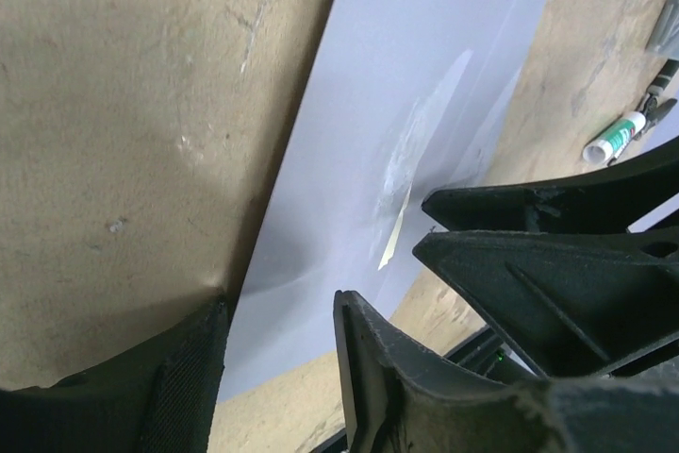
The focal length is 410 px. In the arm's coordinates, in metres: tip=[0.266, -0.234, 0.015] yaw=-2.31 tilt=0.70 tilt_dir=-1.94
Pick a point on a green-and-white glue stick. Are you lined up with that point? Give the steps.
Green-and-white glue stick: at (604, 148)
Where the gripper would land, going straight down: (266, 278)
Gap right in the image ≈ 0.349 m
Gap up in the image ≈ -0.032 m (measured in the arm's xy plane; from this camera angle, the point appears above the landing spot)
Image right, in the arm's axes = (cos(yaw), sin(yaw)) = (cos(-2.31), sin(-2.31)) = (-0.674, -0.739)
Image up, in the arm's axes = (-sin(yaw), cos(yaw)) = (0.739, -0.674)
Move = gap right · image right + gap up · image up = 0.349 · (-0.674, -0.739) + (-0.032) · (0.739, -0.674) = (-0.259, -0.236) m
Target = tip + move = (0.266, -0.234) + (-0.259, -0.236) = (0.007, -0.470) m
Length of the move = √((-0.259)² + (-0.236)²) = 0.350 m
Lined up (within 0.02 m)? 0.350 ≥ 0.02, so no
